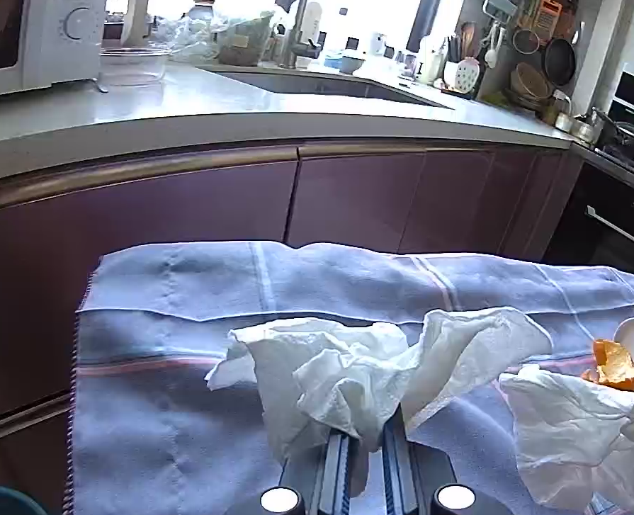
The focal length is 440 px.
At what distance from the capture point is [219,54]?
98.1 cm

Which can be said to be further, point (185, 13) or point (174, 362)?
point (185, 13)

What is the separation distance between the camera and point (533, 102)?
1.90 meters

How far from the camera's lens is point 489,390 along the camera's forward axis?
11.66 inches

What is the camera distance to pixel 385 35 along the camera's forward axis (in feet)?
4.50

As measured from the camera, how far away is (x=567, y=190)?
1.55m

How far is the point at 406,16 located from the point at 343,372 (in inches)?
72.65

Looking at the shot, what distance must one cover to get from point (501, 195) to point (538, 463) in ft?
4.12

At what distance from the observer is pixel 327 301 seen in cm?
33.3

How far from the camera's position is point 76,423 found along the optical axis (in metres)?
0.20

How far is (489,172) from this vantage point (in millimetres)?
1124

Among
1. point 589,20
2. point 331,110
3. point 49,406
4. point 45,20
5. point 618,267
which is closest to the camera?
point 45,20

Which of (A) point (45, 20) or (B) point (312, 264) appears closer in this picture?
(B) point (312, 264)

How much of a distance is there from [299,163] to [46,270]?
1.285ft

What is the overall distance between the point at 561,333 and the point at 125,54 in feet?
2.46

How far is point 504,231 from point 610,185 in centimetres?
53.4

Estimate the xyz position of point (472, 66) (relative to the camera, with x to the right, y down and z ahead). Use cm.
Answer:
(62.5, -81.4, 161.7)

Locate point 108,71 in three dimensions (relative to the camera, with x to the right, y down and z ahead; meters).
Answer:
(-0.357, -0.318, 0.628)

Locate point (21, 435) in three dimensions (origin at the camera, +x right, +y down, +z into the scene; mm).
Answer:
(-435, 237, 482)

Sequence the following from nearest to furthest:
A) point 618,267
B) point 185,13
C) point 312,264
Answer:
point 312,264 → point 185,13 → point 618,267

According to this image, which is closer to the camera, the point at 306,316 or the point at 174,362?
the point at 174,362

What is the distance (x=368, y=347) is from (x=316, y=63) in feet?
4.09

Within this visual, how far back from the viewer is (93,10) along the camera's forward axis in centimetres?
50.4
